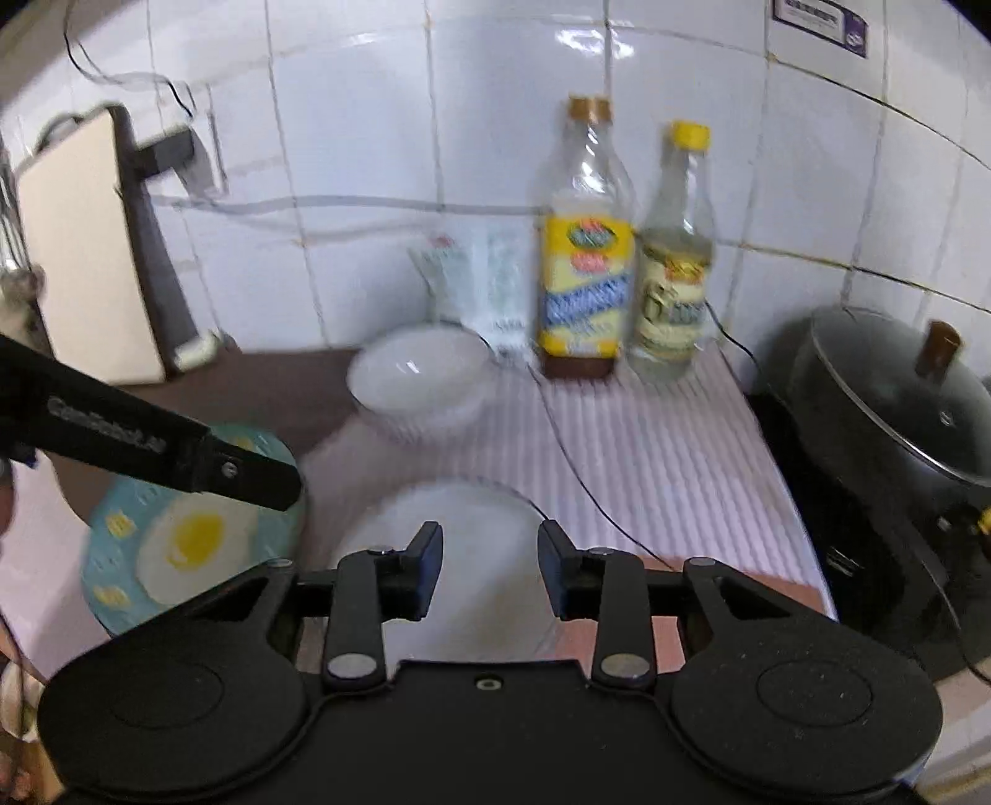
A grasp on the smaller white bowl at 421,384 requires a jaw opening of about 11.9 cm.
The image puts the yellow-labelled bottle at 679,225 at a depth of 34.4 cm.
